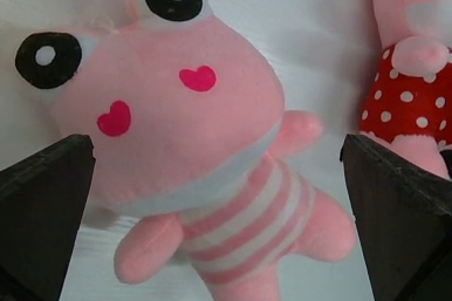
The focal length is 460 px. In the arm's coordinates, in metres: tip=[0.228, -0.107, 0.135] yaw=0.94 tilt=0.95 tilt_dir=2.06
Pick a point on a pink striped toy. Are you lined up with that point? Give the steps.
Pink striped toy: at (197, 122)
Spot straight below the gripper: (157, 124)
Gap right in the picture ~ 0.017 m
Gap up in the picture ~ 0.000 m
Picture right, in the arm's axes = (cos(yaw), sin(yaw)) = (cos(0.94), sin(0.94)) = (0.590, 0.808)
Picture up, in the arm's axes = (-sin(yaw), cos(yaw)) = (-0.808, 0.590)
Move = gap right * picture right + gap up * picture up = 0.017 * (0.590, 0.808) + 0.000 * (-0.808, 0.590) = (0.010, 0.014) m
Target = tip + move = (0.228, -0.107) + (0.010, 0.014) = (0.238, -0.093) m
Length of the move = sqrt(0.010**2 + 0.014**2) = 0.017 m
Lined up (within 0.02 m)? 0.017 < 0.02, so yes
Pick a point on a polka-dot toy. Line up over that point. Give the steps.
Polka-dot toy: at (431, 40)
Spot straight below the gripper: (157, 124)
Gap right in the picture ~ 0.191 m
Gap up in the picture ~ 0.039 m
Picture right, in the arm's axes = (cos(yaw), sin(yaw)) = (cos(0.94), sin(0.94)) = (0.590, 0.808)
Picture up, in the arm's axes = (-sin(yaw), cos(yaw)) = (-0.808, 0.590)
Move = gap right * picture right + gap up * picture up = 0.191 * (0.590, 0.808) + 0.039 * (-0.808, 0.590) = (0.081, 0.177) m
Target = tip + move = (0.228, -0.107) + (0.081, 0.177) = (0.309, 0.070) m
Length of the move = sqrt(0.081**2 + 0.177**2) = 0.195 m
Lined up to begin with (within 0.02 m)? 0.195 >= 0.02, so no
